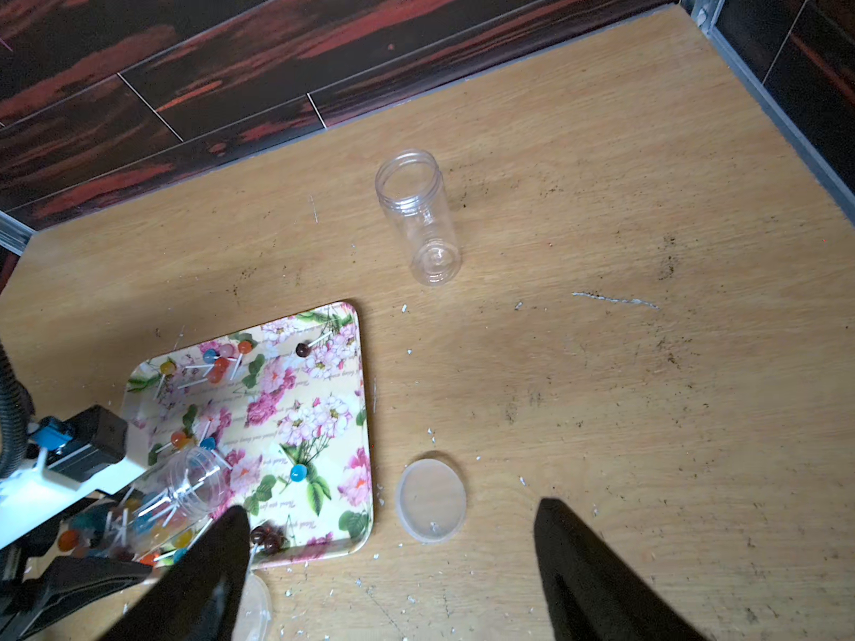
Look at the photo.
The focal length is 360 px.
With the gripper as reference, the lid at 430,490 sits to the right.
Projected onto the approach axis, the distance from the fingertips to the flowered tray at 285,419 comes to 0.207 meters.
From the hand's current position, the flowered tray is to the left.
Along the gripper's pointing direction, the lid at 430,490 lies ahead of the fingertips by 0.134 meters.
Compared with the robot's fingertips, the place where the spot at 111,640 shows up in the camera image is lower.
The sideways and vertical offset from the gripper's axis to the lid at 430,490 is 0.034 meters to the right and 0.152 meters down.
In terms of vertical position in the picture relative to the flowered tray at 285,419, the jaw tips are further down.
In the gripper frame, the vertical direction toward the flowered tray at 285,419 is down.
